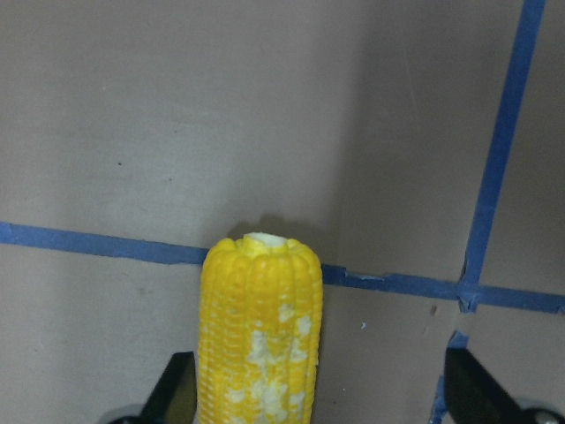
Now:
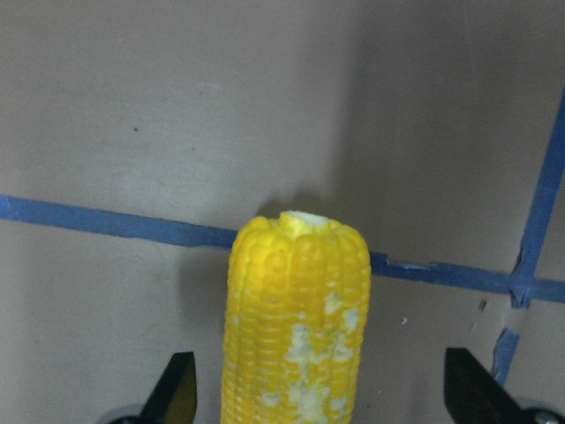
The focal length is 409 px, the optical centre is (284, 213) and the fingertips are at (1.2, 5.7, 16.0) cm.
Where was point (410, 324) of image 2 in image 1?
[368, 328]
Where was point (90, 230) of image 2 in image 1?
[82, 251]
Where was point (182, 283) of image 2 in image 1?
[163, 296]
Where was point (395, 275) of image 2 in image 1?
[353, 285]
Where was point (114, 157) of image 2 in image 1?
[101, 188]
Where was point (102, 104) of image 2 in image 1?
[90, 143]
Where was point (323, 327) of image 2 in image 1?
[277, 333]
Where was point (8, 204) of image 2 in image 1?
[9, 230]
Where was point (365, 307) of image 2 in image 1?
[317, 315]
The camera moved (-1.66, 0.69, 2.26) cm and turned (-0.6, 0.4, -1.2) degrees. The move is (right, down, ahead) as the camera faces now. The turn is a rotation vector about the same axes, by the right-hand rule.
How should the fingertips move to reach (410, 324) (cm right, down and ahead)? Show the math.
In image 1: (368, 328)
Lens distortion: small
Without the rotation = (368, 328) rotated by (0.6, -0.4, 1.2) degrees = (362, 325)
Shift in x = 362 - 410 = -48 px
Pixels from centre = 362 - 284 = 78 px
Depth = (focal length * move right - pixels from centre * move ahead) / shift = (409 * (-1.66) - 78 * 2.26) / (-48) = (-678.94 - 176.28) / (-48) = -855.22 / (-48) = 17.8 cm
Right of the camera = (x - centre x) * depth / focal length = (410 - 284) * 17.8 / 409 = 5.5 cm
Down from the camera = (y - centre y) * depth / focal length = (324 - 213) * 17.8 / 409 = 4.8 cm
From the fingertips = (right, down, depth) - fingertips = (5.5, 4.8, 17.8) - (1.2, 5.7, 16.0) = (4.3, -0.9, 1.8) cm
Is that point where the fingertips would close? no
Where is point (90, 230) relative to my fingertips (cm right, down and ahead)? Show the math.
In image 1: (82, 251)
Lens distortion: small
Without the rotation = (82, 251) rotated by (0.6, -0.4, 1.2) degrees = (78, 243)
Shift in y = 243 - 230 = 13 px
Pixels from centre = 243 - 213 = 30 px
Depth = (focal length * move down - pixels from centre * move ahead) / shift = (409 * 0.69 - 30 * 2.26) / 13 = (282.21 - 67.8) / 13 = 214.41 / 13 = 16.5 cm
Right of the camera = (x - centre x) * depth / focal length = (90 - 284) * 16.5 / 409 = -7.8 cm
Down from the camera = (y - centre y) * depth / focal length = (230 - 213) * 16.5 / 409 = 0.7 cm
From the fingertips = (right, down, depth) - fingertips = (-7.8, 0.7, 16.5) - (1.2, 5.7, 16.0) = (-9.0, -5.0, 0.5) cm
Is that point where the fingertips would close? no
